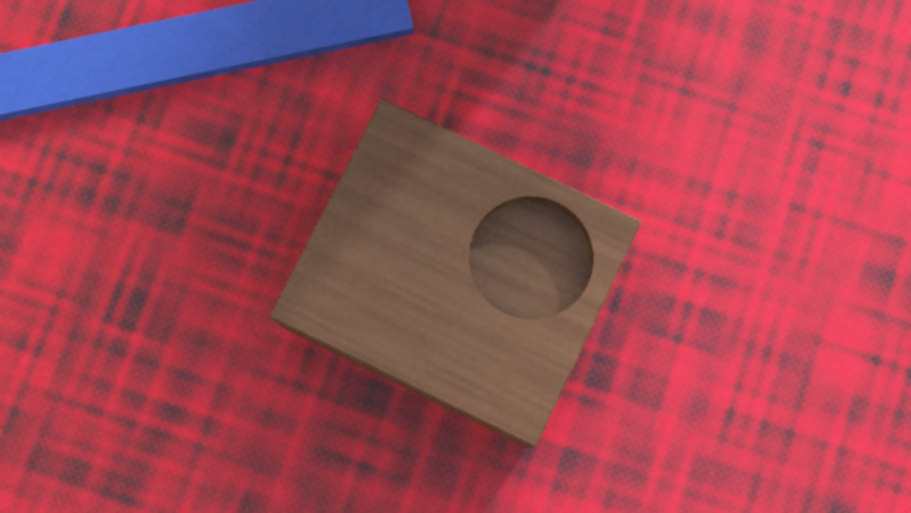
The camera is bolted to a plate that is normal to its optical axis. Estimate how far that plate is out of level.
9 deg

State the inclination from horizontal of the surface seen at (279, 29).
0 deg

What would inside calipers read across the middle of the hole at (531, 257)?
3.6 cm

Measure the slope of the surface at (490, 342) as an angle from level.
0 deg

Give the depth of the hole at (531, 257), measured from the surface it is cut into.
0.7 cm

